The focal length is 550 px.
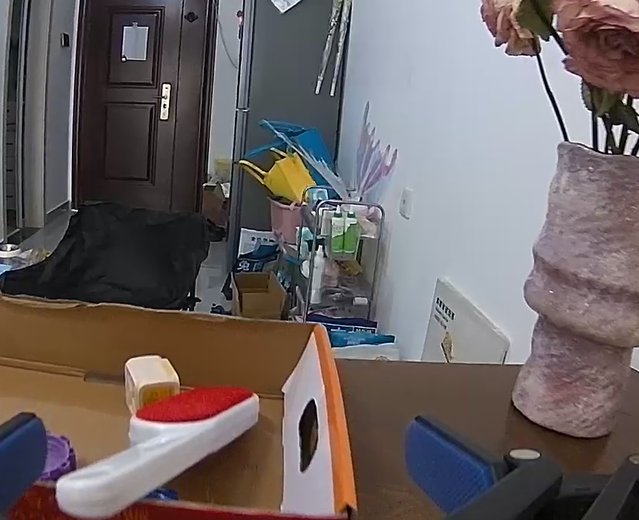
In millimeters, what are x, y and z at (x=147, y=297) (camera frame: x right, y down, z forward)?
(-489, 105, 1519)

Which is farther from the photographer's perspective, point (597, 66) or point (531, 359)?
point (531, 359)

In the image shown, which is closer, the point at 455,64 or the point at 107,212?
the point at 455,64

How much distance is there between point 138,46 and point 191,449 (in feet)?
14.77

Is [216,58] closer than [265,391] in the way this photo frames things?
No

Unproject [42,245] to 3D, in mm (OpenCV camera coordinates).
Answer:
(-1754, -110, 3214)

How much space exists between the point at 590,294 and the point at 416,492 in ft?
0.67

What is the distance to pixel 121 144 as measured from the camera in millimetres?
4314

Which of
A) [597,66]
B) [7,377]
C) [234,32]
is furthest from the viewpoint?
[234,32]

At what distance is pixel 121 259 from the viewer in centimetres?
158.9

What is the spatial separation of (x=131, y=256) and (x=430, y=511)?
142.4 centimetres

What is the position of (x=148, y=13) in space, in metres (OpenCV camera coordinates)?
(-1.325, -2.041, 4.054)

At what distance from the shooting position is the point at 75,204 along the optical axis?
437.4 cm

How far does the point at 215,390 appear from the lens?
14.32 inches

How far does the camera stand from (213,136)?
442.2 centimetres

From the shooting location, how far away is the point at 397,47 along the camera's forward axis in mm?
1937

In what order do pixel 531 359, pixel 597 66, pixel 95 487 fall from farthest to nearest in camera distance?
pixel 531 359 > pixel 597 66 > pixel 95 487

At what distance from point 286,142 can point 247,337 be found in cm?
220.6

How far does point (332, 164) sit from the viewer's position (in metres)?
2.85

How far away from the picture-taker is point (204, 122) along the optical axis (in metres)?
4.38

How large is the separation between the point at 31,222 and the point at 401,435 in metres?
3.75

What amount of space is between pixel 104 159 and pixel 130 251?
10.174 feet

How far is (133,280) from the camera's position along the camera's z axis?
157.1 centimetres
